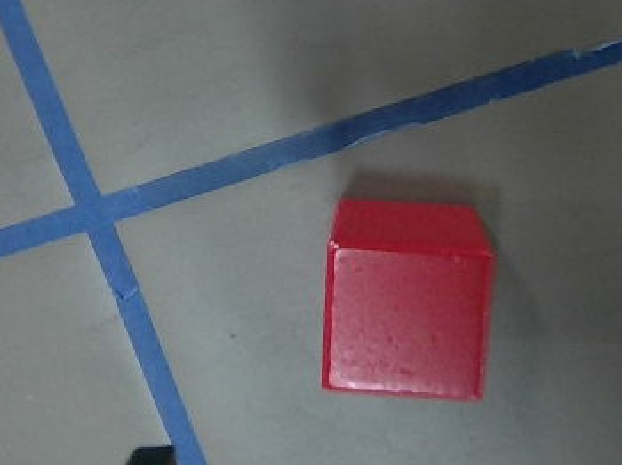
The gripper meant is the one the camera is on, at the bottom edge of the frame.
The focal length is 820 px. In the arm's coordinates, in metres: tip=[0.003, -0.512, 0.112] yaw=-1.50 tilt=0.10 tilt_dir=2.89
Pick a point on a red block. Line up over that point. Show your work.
Red block: at (409, 263)
Spot straight below the gripper: (412, 302)
Gap right in the image ≈ -0.001 m
Gap up in the image ≈ 0.012 m
Image right, in the arm's axes = (cos(yaw), sin(yaw)) = (cos(-1.50), sin(-1.50)) = (0.071, -0.997)
Image up, in the arm's axes = (-sin(yaw), cos(yaw)) = (0.997, 0.071)
Move = gap right * image right + gap up * image up = -0.001 * (0.071, -0.997) + 0.012 * (0.997, 0.071) = (0.012, 0.002) m
Goal = tip + move = (0.003, -0.512) + (0.012, 0.002) = (0.015, -0.510) m
Length of the move = sqrt(0.012^2 + 0.002^2) = 0.012 m
Lined up before the move (within 0.02 m)? 0.012 < 0.02, so yes
